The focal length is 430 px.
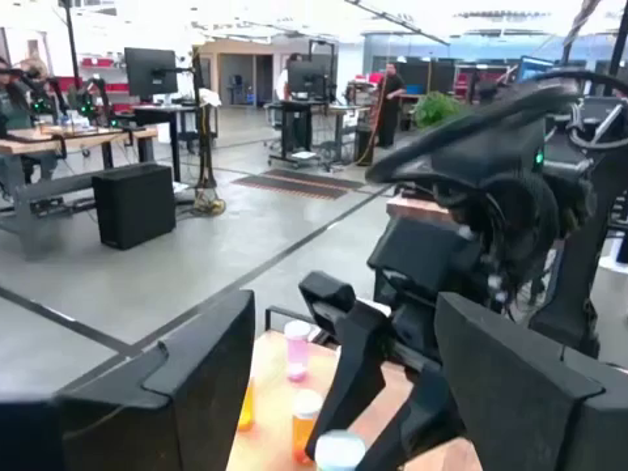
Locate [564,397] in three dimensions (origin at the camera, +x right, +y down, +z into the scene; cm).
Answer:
(3.7, 2.4, 6.1)

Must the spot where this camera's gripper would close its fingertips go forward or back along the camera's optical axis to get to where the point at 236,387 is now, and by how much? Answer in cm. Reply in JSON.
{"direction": "back", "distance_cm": 2.4}

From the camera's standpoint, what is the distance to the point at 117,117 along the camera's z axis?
11.981 ft

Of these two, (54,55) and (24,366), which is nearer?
(24,366)

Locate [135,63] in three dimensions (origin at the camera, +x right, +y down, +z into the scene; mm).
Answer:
(-1554, -1497, 3680)

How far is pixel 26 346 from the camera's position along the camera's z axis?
6.849 feet

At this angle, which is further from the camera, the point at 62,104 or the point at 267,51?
the point at 267,51

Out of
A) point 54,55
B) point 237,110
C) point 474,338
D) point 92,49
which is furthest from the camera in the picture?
point 237,110

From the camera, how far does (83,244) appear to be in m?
3.286

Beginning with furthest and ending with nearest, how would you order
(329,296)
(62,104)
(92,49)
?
(92,49) > (62,104) > (329,296)

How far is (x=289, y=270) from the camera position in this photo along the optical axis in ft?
9.788

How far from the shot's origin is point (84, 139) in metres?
3.077

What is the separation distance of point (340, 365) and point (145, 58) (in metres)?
4.147

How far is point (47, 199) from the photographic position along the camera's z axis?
3.221 meters

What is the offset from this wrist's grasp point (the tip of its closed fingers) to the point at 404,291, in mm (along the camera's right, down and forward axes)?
(45, 14, 147)

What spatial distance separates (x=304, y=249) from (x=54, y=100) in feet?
7.413

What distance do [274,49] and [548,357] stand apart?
20.147 feet

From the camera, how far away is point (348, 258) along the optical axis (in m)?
3.200

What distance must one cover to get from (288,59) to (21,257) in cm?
385.3

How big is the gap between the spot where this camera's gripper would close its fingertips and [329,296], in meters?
0.177

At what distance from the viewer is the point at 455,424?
0.225 m

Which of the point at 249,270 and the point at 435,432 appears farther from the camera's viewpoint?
the point at 249,270

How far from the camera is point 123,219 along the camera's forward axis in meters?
3.155

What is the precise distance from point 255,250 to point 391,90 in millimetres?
2966

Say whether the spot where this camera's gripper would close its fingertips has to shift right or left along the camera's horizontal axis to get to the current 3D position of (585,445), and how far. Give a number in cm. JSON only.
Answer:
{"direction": "right", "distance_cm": 2.7}

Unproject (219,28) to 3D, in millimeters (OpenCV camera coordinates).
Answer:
(-1208, -2643, 5396)

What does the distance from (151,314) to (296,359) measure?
2181 millimetres
